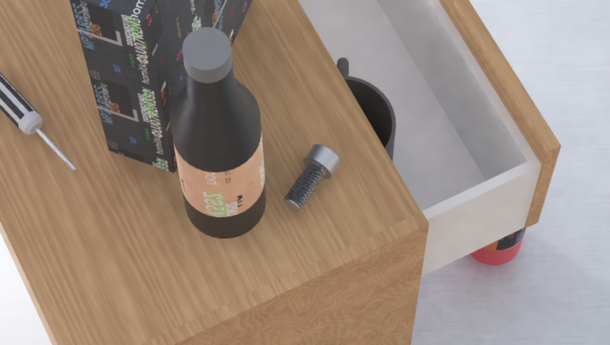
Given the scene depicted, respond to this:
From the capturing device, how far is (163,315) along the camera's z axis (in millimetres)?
1201

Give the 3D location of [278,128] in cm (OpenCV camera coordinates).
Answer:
(-2.0, -3.3, 126.3)

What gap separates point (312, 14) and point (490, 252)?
371mm

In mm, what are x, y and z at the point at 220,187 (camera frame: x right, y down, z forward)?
(-58, 11, 1143)

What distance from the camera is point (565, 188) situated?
1.789 m

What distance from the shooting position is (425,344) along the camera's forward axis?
1717 mm

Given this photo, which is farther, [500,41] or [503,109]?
[500,41]

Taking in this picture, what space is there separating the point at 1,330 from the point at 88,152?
0.525 m

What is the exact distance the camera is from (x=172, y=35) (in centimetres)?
111.4

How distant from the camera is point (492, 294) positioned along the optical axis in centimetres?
173.9

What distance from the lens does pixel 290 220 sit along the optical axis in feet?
4.039

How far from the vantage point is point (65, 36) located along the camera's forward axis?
1.297m

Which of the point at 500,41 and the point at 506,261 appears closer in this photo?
the point at 506,261

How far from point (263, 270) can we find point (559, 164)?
66.4 cm

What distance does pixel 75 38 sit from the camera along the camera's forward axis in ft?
4.254

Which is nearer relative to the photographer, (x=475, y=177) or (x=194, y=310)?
(x=194, y=310)

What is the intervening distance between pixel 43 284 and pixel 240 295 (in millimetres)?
143
